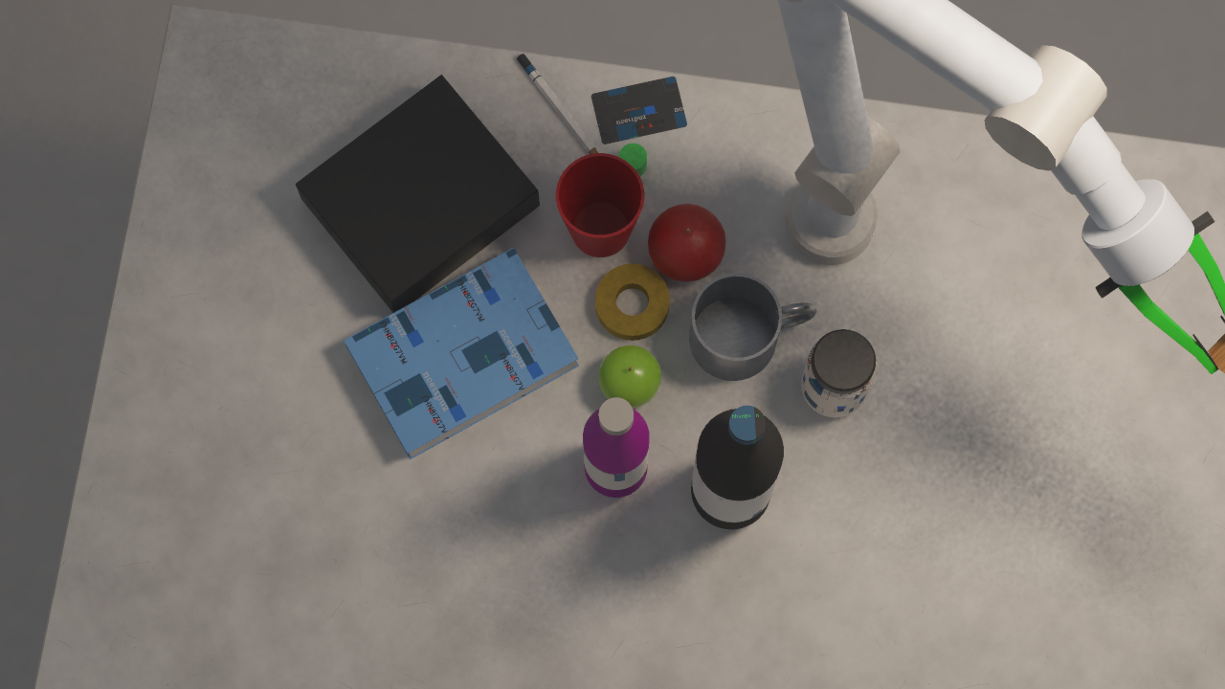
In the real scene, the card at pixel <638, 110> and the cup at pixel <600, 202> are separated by 0.1 metres, point to point.
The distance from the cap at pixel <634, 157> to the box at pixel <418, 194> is 0.2 metres.
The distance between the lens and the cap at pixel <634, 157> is 2.4 metres.
